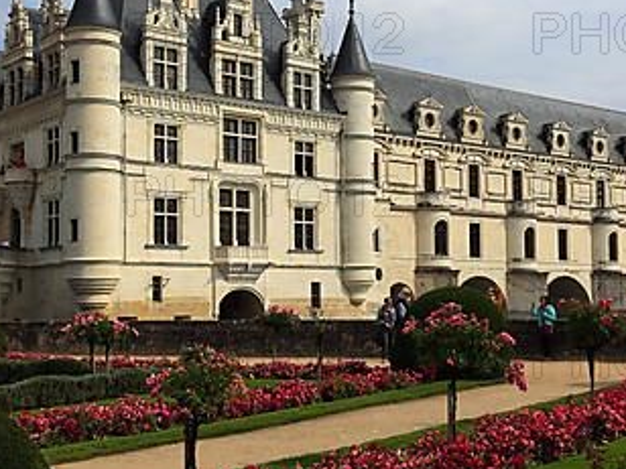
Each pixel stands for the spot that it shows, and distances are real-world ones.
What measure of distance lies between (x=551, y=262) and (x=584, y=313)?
36.0 metres

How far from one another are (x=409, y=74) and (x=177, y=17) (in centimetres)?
1560

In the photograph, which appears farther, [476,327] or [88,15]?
[88,15]

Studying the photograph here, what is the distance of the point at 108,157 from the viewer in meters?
36.4

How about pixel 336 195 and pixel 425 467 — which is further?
pixel 336 195

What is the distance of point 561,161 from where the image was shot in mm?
54369

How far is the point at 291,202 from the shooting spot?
135ft

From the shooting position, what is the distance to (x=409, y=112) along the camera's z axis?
49.3 m

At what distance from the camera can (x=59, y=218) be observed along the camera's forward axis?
37.6 metres

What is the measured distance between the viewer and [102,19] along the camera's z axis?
120 feet

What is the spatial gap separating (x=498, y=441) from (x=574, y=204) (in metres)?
44.1

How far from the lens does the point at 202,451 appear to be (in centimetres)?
1407

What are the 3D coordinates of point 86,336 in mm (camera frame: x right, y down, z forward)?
(-4577, 2053, 22444)

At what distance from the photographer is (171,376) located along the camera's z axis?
953 cm

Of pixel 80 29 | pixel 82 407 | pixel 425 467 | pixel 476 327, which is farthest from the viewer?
pixel 80 29

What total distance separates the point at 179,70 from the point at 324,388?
21723mm

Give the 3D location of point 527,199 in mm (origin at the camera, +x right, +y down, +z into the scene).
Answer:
(10076, -1623, 52080)

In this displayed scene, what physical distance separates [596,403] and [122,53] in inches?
1052

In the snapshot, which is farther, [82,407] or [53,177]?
[53,177]

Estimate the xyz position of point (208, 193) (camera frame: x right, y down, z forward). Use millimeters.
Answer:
(-3670, -1425, 39007)

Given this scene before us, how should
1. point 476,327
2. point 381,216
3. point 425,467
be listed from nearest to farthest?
point 425,467, point 476,327, point 381,216

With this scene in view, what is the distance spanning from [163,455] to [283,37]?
31.2 m

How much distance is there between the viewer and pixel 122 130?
37.0 m
